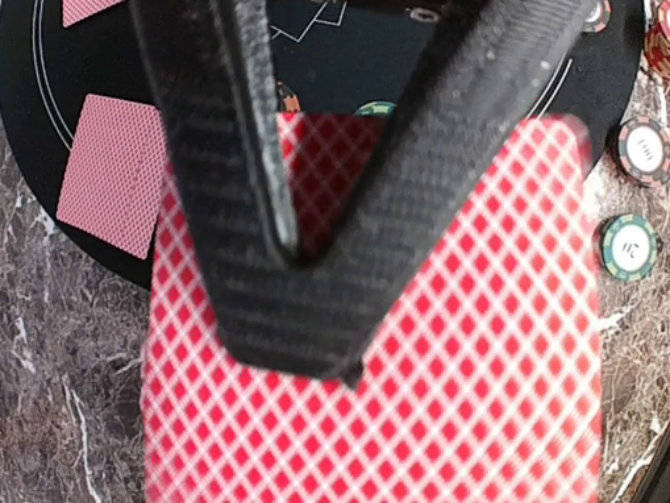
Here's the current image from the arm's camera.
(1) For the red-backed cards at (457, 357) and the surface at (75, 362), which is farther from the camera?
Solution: the surface at (75, 362)
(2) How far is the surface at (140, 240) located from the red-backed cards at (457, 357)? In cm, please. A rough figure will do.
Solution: approx. 24 centimetres
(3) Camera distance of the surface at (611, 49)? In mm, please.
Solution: approx. 226 millimetres
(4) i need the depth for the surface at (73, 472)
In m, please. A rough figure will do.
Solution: approx. 0.29 metres
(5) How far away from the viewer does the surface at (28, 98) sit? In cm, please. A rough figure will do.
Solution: approx. 27 centimetres
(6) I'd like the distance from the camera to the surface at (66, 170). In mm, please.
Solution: approx. 267 millimetres
